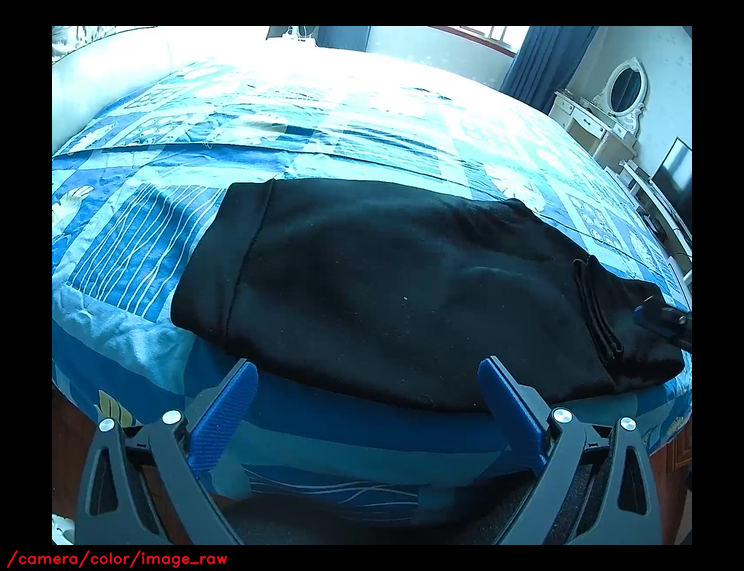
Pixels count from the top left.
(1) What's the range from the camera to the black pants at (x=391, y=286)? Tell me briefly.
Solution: Estimated at 17.7 centimeters.
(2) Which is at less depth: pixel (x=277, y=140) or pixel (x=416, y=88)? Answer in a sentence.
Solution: The nearer one is pixel (x=277, y=140).
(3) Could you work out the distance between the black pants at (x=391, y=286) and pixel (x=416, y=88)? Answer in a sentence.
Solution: The distance is about 77.5 centimeters.
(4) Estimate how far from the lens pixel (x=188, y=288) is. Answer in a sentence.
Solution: That's 13.6 centimeters.
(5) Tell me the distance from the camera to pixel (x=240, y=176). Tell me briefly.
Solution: Maybe 26.0 centimeters.
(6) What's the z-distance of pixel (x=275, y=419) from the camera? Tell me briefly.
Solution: Somewhere near 14.3 centimeters.
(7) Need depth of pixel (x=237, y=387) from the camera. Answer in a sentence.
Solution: I'd say 8.9 centimeters.
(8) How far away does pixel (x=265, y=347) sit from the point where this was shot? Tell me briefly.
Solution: Estimated at 13.4 centimeters.
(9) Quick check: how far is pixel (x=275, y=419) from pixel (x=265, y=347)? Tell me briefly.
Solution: Somewhere around 5.0 centimeters.
